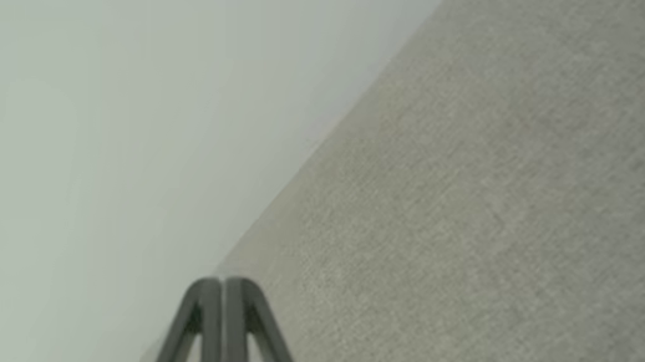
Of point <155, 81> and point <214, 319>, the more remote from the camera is point <155, 81>.
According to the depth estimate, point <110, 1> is 57.6cm from the camera.
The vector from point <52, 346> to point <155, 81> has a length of 39.8cm.
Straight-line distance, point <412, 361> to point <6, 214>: 57.4cm.
